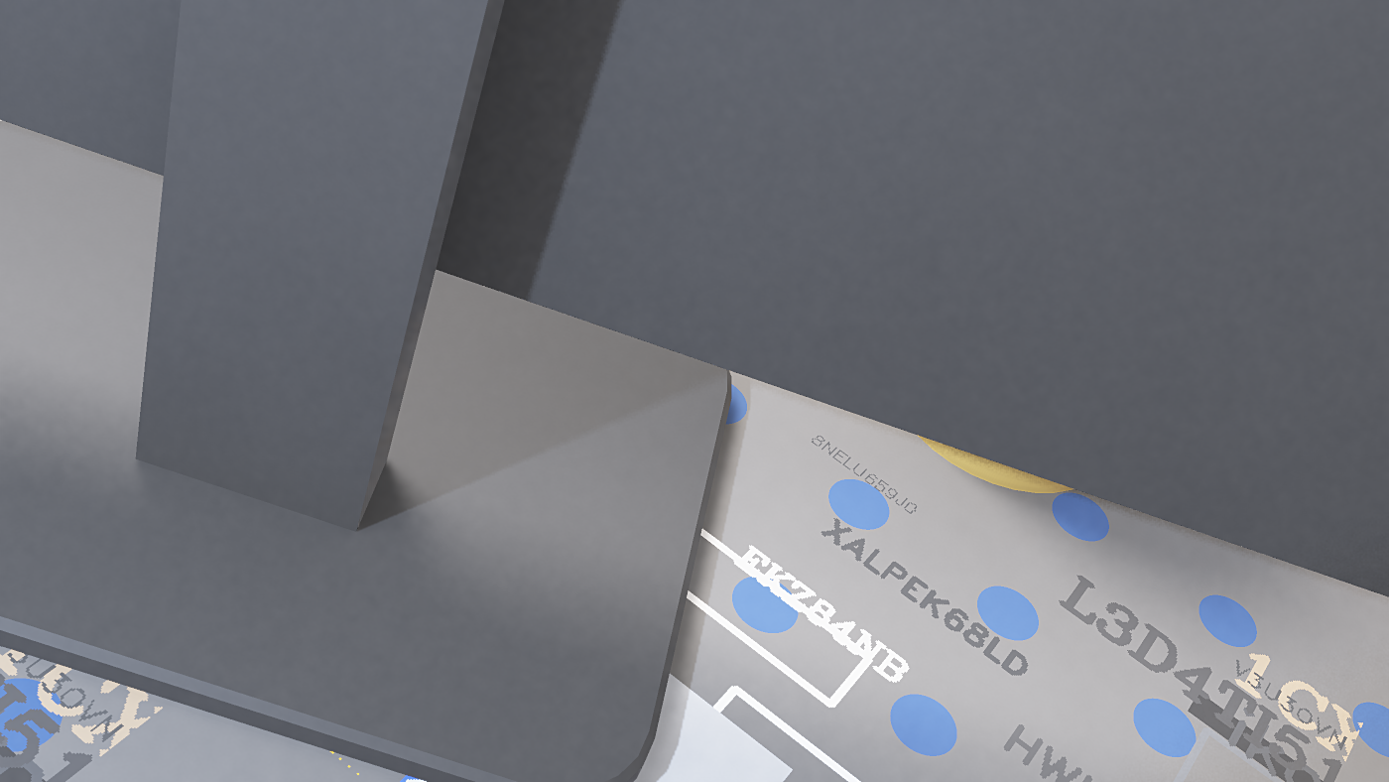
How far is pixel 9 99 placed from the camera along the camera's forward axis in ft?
1.232

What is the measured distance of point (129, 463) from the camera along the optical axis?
408 millimetres

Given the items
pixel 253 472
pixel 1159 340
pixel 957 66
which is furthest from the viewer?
pixel 253 472

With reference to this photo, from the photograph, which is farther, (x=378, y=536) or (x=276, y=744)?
(x=378, y=536)

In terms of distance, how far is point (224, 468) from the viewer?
406 millimetres

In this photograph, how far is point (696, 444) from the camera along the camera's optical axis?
467 mm

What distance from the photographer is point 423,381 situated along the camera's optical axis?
45.3 cm

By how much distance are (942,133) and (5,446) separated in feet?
0.748

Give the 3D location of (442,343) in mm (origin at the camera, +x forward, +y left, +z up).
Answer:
(465, 68, 13)

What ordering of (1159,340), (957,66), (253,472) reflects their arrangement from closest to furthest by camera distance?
(957,66)
(1159,340)
(253,472)

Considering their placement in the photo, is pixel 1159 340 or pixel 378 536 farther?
pixel 378 536

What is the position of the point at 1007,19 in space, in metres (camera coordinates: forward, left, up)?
(0.322, -0.059, 0.070)

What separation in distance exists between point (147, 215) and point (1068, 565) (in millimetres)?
275

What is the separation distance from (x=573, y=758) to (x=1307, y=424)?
0.179m

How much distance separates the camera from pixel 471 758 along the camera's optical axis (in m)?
0.380

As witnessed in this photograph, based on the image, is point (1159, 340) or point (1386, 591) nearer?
point (1159, 340)

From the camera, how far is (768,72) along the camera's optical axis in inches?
13.32

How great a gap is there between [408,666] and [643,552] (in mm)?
72

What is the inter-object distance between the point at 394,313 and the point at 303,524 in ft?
0.244

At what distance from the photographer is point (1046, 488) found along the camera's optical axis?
1.667ft

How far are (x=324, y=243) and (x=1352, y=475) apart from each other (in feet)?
0.757

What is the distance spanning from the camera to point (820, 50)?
13.11 inches

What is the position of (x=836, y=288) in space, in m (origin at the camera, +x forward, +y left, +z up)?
(0.372, -0.031, 0.022)
